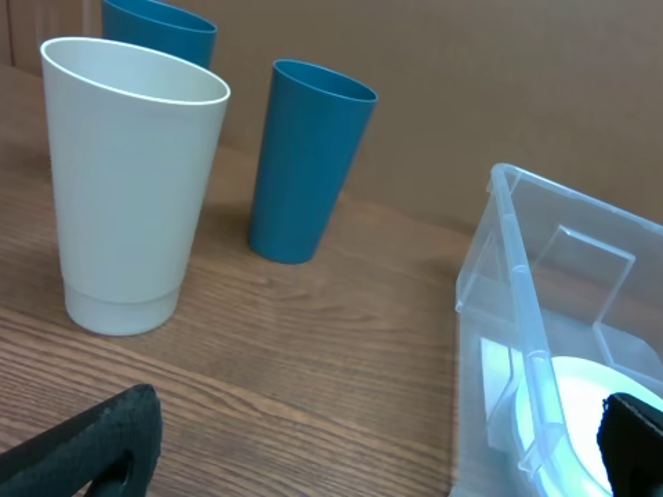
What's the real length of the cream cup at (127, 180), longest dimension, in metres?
0.177
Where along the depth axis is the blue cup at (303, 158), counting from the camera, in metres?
0.361
